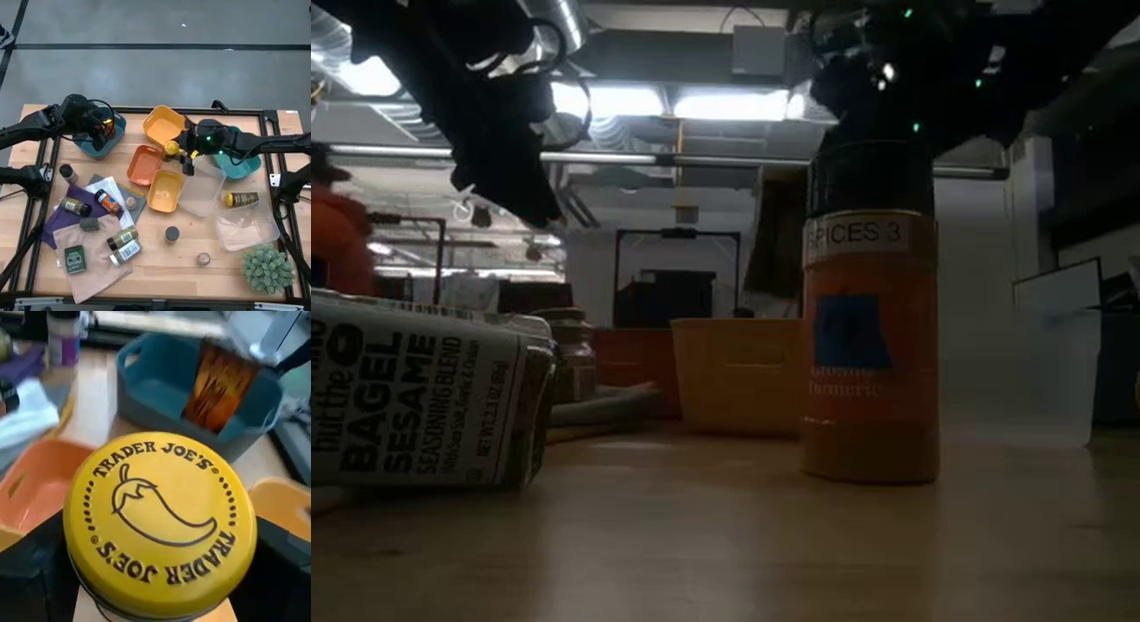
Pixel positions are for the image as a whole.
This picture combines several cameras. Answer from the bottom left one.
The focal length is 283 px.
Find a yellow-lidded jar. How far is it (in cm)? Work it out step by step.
Location: (160, 523)
Edges: (63, 526), (257, 526)
Span in pixels = 257 - 63 = 194 px
Physical span ≈ 4.7 cm
Distance from the camera = focal length · physical span / span in pixels = 283 · 4.7 / 194 = 6.9 cm
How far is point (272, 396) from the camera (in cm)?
37.8
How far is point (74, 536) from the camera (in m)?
0.07
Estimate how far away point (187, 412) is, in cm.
38.4
